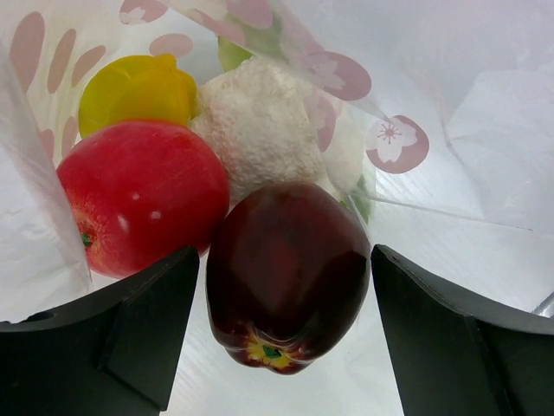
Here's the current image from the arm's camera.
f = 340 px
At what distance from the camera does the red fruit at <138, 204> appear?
Depth: 12.9 cm.

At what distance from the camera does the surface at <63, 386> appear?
Depth: 6.3 cm.

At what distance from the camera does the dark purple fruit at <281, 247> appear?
Depth: 12.8 cm.

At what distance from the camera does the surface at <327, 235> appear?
Depth: 13.3 cm.

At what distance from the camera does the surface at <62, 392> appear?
Depth: 6.4 cm.

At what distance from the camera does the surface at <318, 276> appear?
Depth: 12.5 cm.

